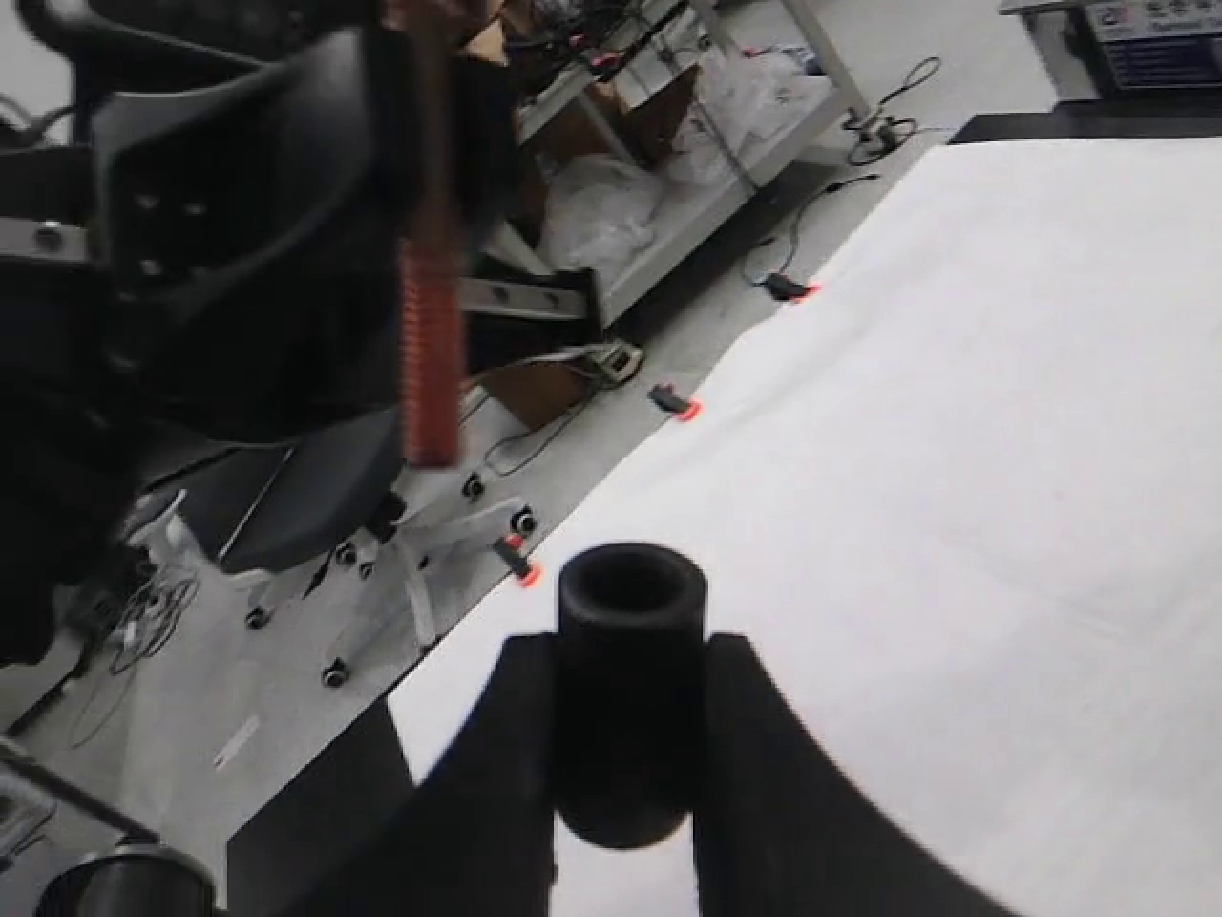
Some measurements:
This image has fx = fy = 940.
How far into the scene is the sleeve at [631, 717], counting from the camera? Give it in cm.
10.4 centimetres
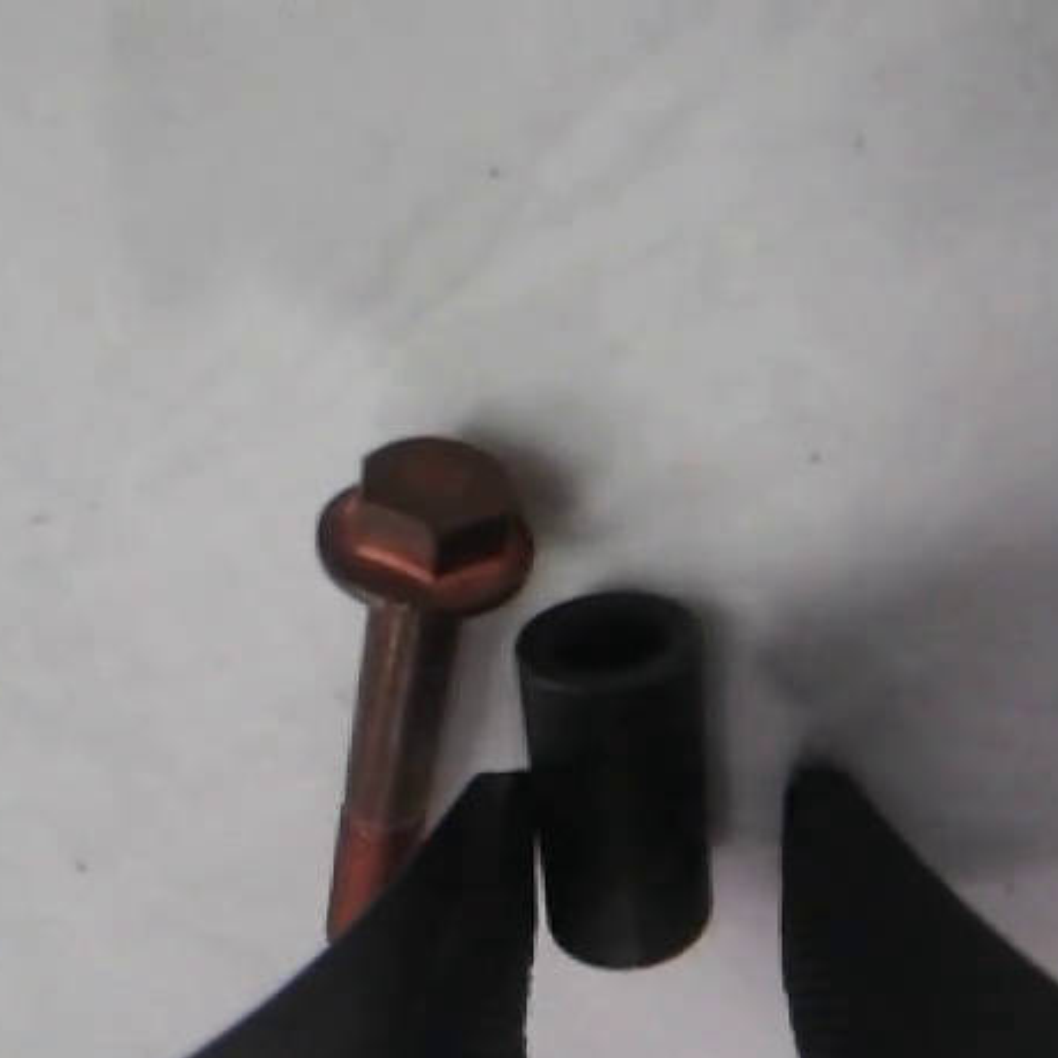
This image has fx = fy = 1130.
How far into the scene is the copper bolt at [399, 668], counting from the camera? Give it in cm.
11.0 centimetres
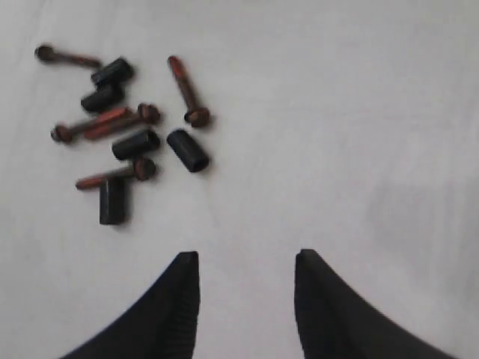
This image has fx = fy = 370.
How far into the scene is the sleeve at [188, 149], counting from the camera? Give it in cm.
26.8 centimetres
